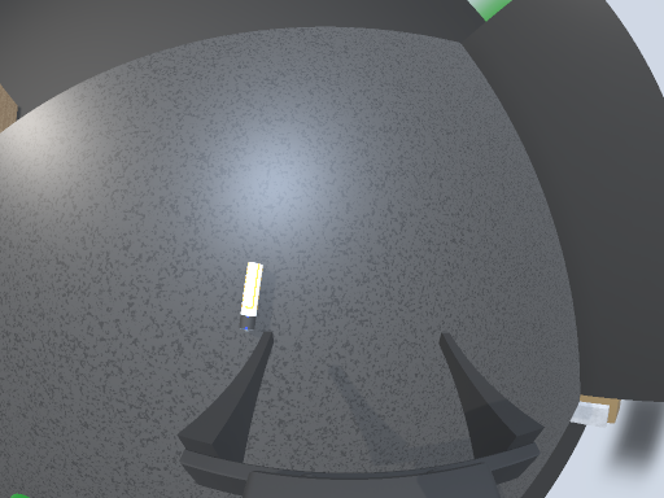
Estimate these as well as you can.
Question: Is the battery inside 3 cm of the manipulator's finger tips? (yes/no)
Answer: no

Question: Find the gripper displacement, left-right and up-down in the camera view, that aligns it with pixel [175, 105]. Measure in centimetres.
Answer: left: 14.2 cm, then up: 14.4 cm

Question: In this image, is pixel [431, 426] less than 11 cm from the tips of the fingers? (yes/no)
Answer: no

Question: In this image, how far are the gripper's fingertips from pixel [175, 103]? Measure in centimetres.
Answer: approximately 21.9 cm

